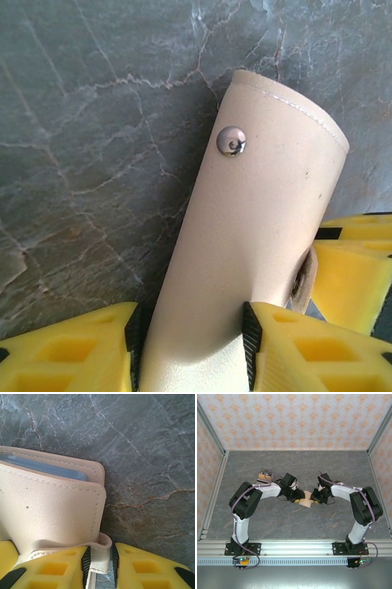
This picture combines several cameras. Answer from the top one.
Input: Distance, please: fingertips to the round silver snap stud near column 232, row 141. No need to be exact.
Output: about 5 centimetres
